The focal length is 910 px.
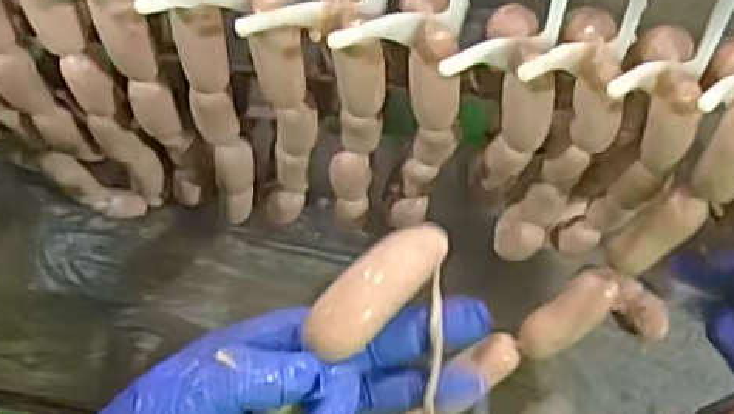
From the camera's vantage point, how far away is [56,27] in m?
0.445

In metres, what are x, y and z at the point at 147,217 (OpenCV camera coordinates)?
(-0.165, 0.007, 0.701)

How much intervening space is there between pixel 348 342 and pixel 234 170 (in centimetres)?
24.8

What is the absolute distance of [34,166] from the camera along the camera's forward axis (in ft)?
2.024

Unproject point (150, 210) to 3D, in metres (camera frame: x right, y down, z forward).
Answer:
(-0.162, 0.003, 0.700)

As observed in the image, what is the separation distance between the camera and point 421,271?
344mm

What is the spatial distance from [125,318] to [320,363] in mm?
383

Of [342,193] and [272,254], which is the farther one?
[272,254]

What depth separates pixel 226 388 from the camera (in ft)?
1.037

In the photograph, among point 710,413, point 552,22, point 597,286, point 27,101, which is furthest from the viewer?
point 710,413

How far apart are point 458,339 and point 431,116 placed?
0.388 feet

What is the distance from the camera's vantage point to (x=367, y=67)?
1.380 ft

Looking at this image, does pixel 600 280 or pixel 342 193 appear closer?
pixel 600 280

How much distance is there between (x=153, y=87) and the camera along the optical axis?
482 mm

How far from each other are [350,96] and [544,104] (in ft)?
0.303

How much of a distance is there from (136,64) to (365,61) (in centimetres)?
11.6

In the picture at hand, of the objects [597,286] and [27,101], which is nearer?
[597,286]

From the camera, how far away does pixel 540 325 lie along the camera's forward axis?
0.451 m

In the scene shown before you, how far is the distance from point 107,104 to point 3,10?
7.2cm

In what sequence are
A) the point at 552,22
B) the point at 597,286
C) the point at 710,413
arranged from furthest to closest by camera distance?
the point at 710,413 → the point at 597,286 → the point at 552,22

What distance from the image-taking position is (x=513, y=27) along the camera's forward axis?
0.402m

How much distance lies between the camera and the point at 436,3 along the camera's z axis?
407 millimetres

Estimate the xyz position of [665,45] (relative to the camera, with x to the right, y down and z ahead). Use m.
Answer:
(0.135, -0.073, 0.400)
